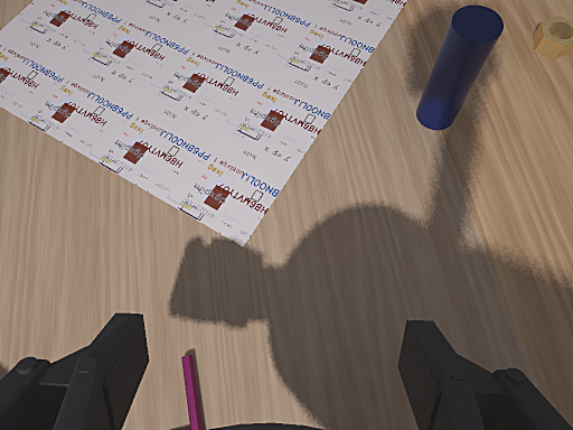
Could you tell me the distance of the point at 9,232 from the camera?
20.4 centimetres

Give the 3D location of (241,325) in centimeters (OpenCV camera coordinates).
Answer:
(-2.0, 4.8, 18.1)

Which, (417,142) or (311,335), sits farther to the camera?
(417,142)

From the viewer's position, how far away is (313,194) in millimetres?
204

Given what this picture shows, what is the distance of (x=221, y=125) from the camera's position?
222 mm

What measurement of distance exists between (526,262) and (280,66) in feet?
0.531

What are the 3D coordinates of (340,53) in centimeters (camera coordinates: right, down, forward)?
(3.1, -9.3, 23.7)

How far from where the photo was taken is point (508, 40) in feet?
0.775

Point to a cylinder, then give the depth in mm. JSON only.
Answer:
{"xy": [458, 64], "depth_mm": 172}

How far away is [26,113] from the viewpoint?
231 millimetres

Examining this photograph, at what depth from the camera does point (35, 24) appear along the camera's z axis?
0.848 feet

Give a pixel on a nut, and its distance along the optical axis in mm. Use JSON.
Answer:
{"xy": [552, 44], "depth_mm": 223}

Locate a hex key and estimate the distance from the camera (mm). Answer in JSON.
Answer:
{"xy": [191, 393], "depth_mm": 167}

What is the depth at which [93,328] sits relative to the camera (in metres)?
0.183

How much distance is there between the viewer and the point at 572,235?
19.0 cm

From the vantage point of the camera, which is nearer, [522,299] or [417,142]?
[522,299]

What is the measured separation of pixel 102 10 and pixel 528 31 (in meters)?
0.257

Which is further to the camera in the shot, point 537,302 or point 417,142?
point 417,142

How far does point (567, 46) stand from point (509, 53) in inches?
1.09

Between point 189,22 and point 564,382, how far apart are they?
26.6 centimetres
